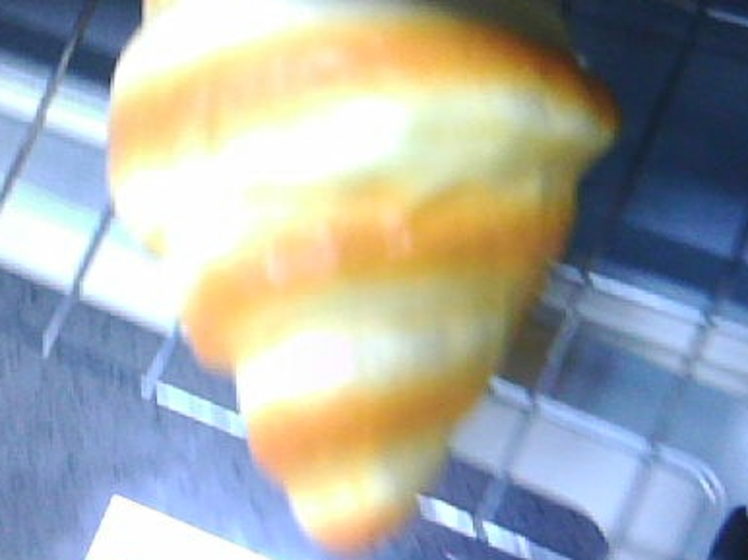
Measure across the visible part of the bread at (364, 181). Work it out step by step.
Physical size ~ 7.0 cm
Edge pixels: (179, 286), (576, 62)
Size in the image = sqrt((576 - 179)**2 + (286 - 62)**2) = 456 px
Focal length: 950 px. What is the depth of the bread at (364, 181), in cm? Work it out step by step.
Distance from the camera = focal length * physical size / size in the image = 950 * 7.0 / 456 = 14.6 cm
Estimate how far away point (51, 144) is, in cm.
23.4
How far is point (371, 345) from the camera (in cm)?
14.2
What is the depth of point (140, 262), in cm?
22.5
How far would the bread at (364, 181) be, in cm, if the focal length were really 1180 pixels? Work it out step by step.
Distance from the camera = focal length * physical size / size in the image = 1180 * 7.0 / 456 = 18.1 cm
